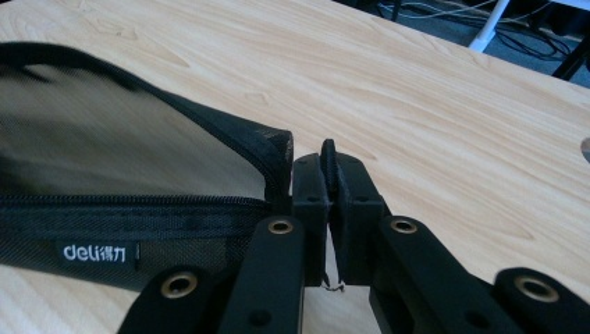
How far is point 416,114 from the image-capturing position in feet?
0.778

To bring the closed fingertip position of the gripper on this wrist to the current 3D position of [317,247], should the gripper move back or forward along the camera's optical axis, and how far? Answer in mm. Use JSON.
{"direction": "back", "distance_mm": 34}

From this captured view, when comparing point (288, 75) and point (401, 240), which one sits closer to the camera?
point (401, 240)

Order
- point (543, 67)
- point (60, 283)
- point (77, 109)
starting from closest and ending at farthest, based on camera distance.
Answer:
point (60, 283) < point (77, 109) < point (543, 67)

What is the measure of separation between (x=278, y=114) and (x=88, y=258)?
6.34 inches

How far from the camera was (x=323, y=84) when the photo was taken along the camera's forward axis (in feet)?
0.841

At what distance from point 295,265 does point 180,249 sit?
50 millimetres

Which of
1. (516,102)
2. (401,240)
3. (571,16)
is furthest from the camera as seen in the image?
(571,16)

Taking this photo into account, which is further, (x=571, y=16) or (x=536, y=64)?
(x=571, y=16)

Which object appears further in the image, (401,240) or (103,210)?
(103,210)

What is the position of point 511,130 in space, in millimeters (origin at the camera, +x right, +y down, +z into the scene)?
(166, -28, 230)

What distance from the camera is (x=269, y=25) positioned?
1.039ft

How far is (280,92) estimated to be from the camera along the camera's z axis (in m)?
0.247

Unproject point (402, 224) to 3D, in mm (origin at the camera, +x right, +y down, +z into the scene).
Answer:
(26, 14, 73)

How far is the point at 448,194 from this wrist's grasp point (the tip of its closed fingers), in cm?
11.8

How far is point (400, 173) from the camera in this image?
19.9 cm

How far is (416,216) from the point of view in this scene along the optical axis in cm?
17.9

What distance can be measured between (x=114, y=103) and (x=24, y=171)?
0.074 meters

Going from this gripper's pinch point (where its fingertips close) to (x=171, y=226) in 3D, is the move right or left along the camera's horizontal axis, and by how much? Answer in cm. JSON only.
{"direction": "left", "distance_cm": 4.6}

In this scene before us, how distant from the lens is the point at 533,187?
0.644ft

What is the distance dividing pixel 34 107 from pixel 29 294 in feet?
0.486

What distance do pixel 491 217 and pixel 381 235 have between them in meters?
0.149

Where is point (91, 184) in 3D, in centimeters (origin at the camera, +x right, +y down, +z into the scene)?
(-12.4, 1.1, 18.3)

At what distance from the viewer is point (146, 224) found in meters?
0.092

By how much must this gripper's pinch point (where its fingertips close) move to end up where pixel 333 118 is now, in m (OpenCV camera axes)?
(0.020, -0.043, 0.117)

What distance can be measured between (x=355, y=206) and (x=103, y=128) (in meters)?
0.207

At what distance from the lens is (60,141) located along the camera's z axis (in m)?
0.204
